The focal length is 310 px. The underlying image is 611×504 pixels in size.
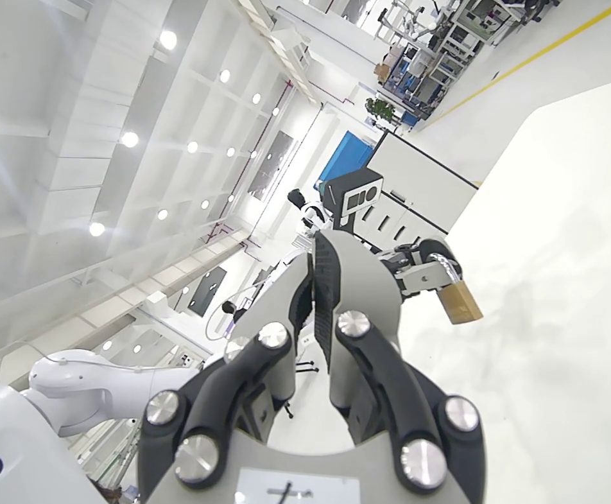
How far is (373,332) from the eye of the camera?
84 mm

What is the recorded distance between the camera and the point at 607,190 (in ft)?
0.982

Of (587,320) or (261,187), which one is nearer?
(587,320)

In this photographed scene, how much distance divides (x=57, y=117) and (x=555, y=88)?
4.470m

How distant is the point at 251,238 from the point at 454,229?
5.893 meters

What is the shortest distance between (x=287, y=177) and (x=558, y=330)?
6284 mm

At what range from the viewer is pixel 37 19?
7.689 ft

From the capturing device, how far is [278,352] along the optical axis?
83 millimetres

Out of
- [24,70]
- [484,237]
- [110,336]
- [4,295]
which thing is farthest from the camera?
[110,336]

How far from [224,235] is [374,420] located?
6830 mm

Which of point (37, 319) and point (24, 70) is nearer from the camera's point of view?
point (24, 70)

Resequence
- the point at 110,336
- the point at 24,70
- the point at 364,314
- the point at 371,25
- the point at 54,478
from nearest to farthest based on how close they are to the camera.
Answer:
the point at 364,314 → the point at 54,478 → the point at 24,70 → the point at 110,336 → the point at 371,25

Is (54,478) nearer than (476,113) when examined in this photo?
Yes

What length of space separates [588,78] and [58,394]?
2.849 metres

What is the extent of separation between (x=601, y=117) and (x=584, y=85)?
2179mm

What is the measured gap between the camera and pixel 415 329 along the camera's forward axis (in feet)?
1.824

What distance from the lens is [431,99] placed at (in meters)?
5.535

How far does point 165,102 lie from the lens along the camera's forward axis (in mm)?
4004

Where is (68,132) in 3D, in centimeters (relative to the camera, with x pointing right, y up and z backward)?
(-248.4, 126.5, -303.3)

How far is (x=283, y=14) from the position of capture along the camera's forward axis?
4422mm

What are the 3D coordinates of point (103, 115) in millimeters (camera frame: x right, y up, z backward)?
(-2262, 1545, -3288)

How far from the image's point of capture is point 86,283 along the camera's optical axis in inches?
177.89

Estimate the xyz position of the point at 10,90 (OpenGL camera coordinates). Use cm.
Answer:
(-263.8, 144.7, -246.7)
